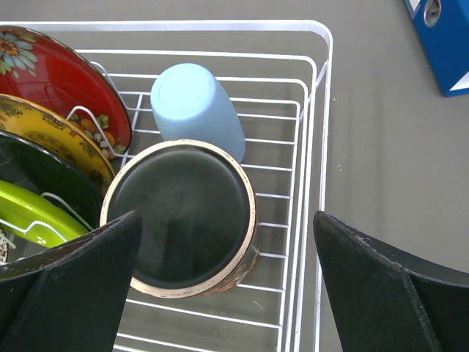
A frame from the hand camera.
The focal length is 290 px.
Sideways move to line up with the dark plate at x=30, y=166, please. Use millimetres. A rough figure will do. 160 to the left
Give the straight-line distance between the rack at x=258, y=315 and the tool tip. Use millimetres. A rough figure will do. 164
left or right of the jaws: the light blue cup left
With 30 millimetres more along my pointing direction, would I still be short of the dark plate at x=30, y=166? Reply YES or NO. YES
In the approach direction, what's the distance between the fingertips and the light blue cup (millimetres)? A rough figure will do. 89
